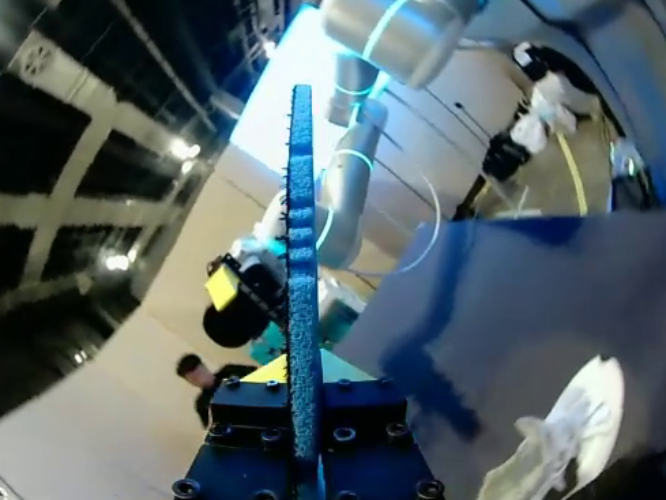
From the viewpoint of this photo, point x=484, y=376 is 415 mm away.
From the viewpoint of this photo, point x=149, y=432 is 1558 mm away.
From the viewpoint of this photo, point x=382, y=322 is 864 mm away.
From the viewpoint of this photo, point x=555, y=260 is 415 mm away.
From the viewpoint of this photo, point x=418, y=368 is 581 mm away.
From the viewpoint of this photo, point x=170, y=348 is 2292 mm away.
